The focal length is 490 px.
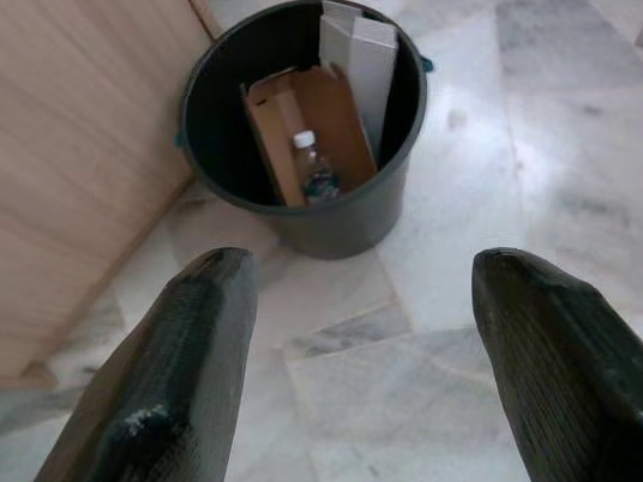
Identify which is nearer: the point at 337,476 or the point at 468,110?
the point at 337,476

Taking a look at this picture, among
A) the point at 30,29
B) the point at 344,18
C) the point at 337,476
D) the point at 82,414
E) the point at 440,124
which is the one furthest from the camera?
the point at 440,124

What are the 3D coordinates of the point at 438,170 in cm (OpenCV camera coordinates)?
(19.4, -11.8, 80.0)

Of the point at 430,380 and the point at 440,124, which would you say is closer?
the point at 430,380

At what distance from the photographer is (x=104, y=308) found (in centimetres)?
84.2

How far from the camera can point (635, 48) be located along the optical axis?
2.705ft

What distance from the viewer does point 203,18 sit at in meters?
0.613

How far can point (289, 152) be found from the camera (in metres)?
0.723

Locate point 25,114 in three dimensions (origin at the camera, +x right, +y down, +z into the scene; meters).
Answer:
(-0.307, -0.132, 0.501)

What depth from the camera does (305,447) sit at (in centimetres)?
70.0

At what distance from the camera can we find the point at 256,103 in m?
0.660

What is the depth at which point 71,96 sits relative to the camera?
0.529 m

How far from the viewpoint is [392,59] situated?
57.5 cm

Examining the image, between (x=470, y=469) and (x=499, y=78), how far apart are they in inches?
24.95

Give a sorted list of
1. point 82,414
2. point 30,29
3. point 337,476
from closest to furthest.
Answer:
point 82,414
point 30,29
point 337,476

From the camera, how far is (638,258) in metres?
0.698

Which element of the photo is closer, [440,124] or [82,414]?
[82,414]

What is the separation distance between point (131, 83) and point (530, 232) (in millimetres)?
600

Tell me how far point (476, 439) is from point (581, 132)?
1.692 ft

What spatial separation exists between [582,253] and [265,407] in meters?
0.524

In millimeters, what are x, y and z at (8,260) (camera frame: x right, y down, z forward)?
(-380, 24, 591)

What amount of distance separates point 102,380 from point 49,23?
52.0 cm

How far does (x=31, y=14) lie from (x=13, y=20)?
0.057 ft
